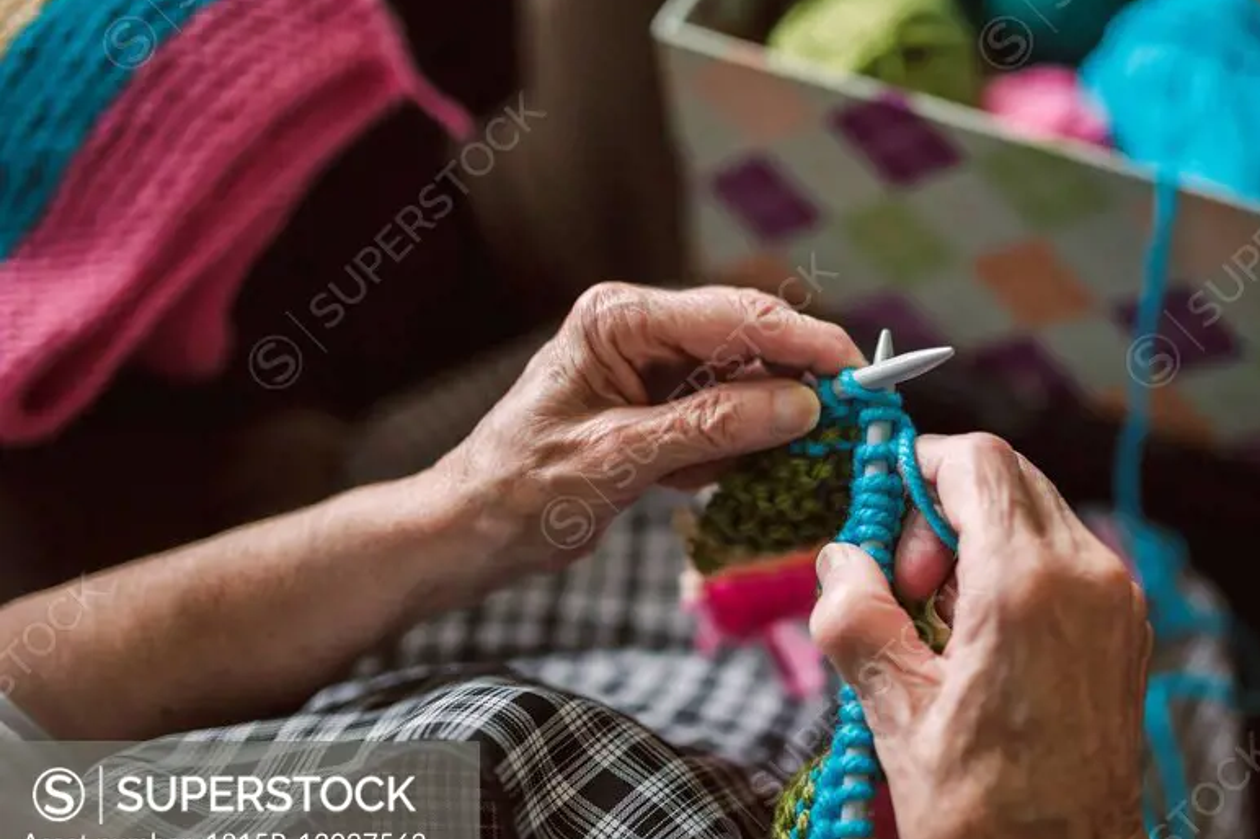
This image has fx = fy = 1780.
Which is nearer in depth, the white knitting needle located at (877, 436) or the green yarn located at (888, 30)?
the white knitting needle
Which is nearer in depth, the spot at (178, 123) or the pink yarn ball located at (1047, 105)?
the spot at (178, 123)
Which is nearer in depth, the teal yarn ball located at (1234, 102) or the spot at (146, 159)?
the spot at (146, 159)
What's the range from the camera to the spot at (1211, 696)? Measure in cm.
67 centimeters
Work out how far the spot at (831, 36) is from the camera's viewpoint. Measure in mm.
694 millimeters
